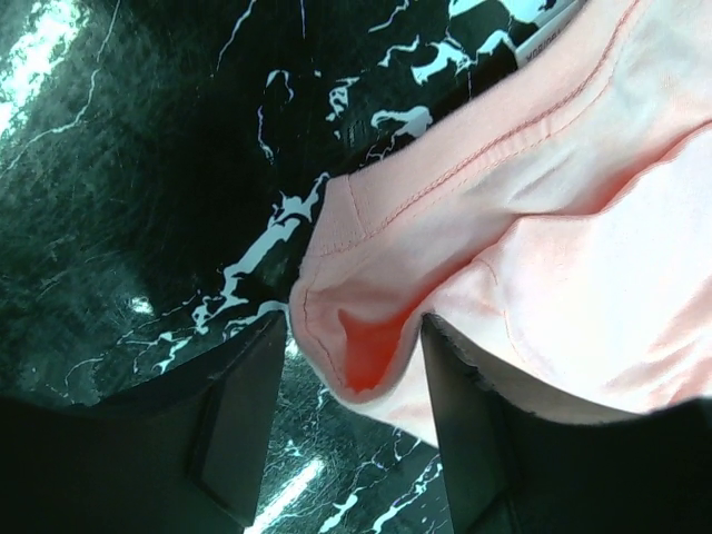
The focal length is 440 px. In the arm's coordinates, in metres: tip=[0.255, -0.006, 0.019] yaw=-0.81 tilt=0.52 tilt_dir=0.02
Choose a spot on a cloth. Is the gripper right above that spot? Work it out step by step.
Cloth: at (542, 221)
Going straight down, the gripper lands at: (350, 325)
Gap right in the picture ≈ 0.076 m
Gap up in the picture ≈ 0.028 m
Picture right, in the arm's axes = (cos(yaw), sin(yaw)) = (cos(-0.81), sin(-0.81)) = (0.689, -0.724)
Picture up, in the arm's axes = (-sin(yaw), cos(yaw)) = (0.724, 0.689)
Move = gap right × picture right + gap up × picture up = 0.076 × (0.689, -0.724) + 0.028 × (0.724, 0.689) = (0.073, -0.036) m
Goal = tip + move = (0.255, -0.006) + (0.073, -0.036) = (0.328, -0.042) m
Length of the move = √(0.073² + (-0.036)²) = 0.081 m
Lined up (within 0.02 m)? 0.081 ≥ 0.02, so no
